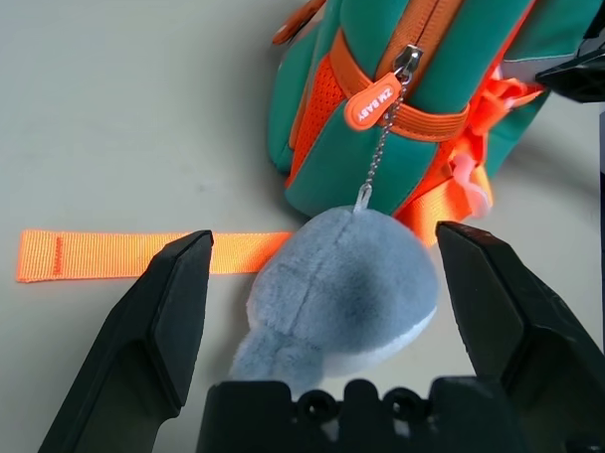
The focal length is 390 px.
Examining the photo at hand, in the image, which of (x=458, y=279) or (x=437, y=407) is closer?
(x=437, y=407)

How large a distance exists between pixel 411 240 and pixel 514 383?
0.104 m

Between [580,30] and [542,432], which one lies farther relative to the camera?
[580,30]

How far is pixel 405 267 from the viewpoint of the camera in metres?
0.177

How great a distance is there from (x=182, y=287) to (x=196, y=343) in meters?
0.018

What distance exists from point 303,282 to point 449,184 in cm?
10.2

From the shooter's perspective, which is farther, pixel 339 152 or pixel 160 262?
pixel 339 152

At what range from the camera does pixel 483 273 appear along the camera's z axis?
100 mm

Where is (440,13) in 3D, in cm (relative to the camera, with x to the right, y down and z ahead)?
(5.2, -8.1, 14.9)

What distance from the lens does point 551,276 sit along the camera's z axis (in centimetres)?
32.8

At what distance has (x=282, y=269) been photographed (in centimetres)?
17.8

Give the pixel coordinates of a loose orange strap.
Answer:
(117, 253)

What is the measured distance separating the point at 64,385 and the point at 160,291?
11.5cm

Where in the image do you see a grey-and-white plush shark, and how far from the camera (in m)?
(347, 283), 0.170 m

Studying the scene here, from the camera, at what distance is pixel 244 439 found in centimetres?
6.2

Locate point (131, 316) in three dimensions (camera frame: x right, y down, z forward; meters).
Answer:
(-0.035, 0.019, 0.080)

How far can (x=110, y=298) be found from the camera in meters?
0.188

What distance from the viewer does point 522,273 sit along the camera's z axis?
0.309ft

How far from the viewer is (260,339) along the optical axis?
163 mm
